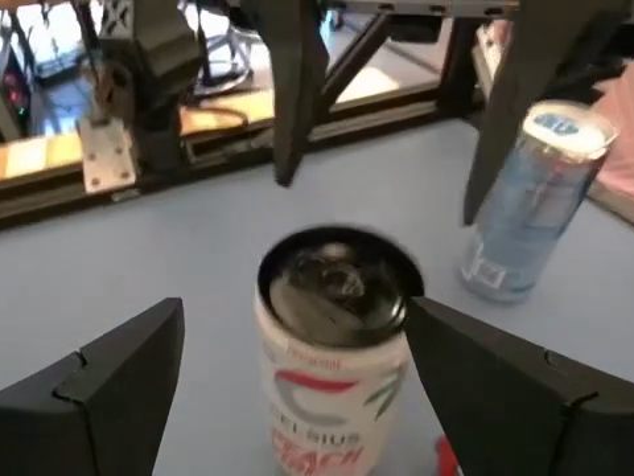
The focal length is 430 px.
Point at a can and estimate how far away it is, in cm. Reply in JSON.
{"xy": [555, 160], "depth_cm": 23.8}
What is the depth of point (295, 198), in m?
0.470
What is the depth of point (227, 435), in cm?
27.8
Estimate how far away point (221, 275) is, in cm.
39.4
